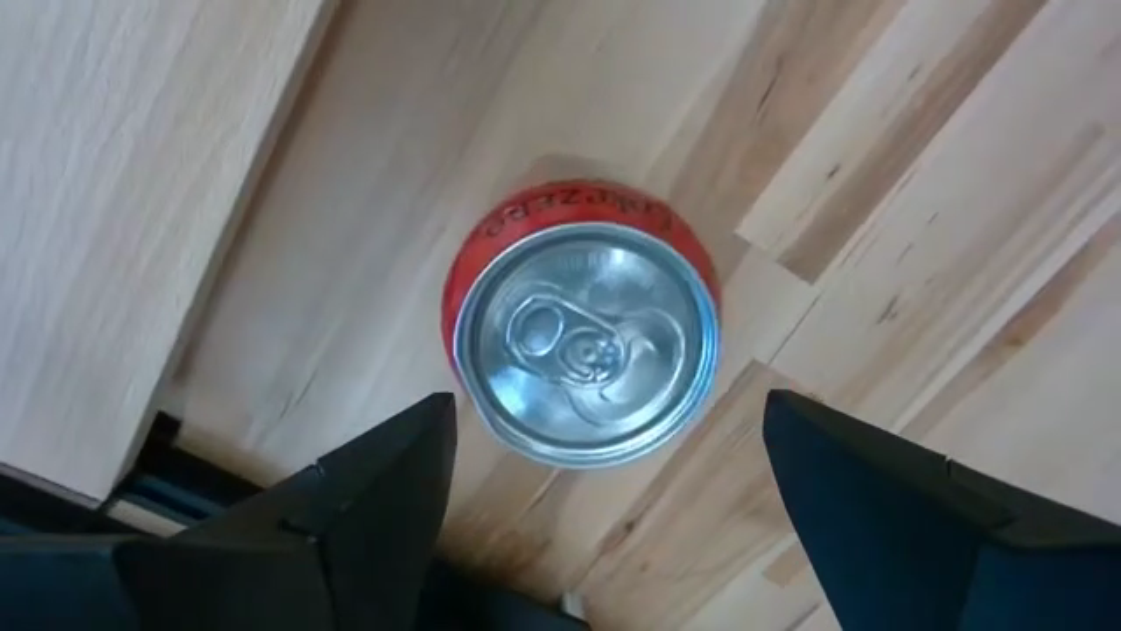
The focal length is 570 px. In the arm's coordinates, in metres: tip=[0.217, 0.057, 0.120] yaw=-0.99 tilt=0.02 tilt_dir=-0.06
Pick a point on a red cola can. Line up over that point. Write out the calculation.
Red cola can: at (582, 314)
Spot straight below the gripper: (611, 394)
Gap right in the image ≈ -0.007 m
Gap up in the image ≈ 0.017 m
Image right, in the arm's axes = (cos(yaw), sin(yaw)) = (cos(-0.99), sin(-0.99)) = (0.549, -0.836)
Image up, in the arm's axes = (-sin(yaw), cos(yaw)) = (0.836, 0.549)
Move = gap right * image right + gap up * image up = -0.007 * (0.549, -0.836) + 0.017 * (0.836, 0.549) = (0.010, 0.015) m
Target = tip + move = (0.217, 0.057) + (0.010, 0.015) = (0.227, 0.072) m
Length of the move = sqrt(0.010^2 + 0.015^2) = 0.018 m
Lined up already (within 0.02 m)? 0.018 < 0.02, so yes
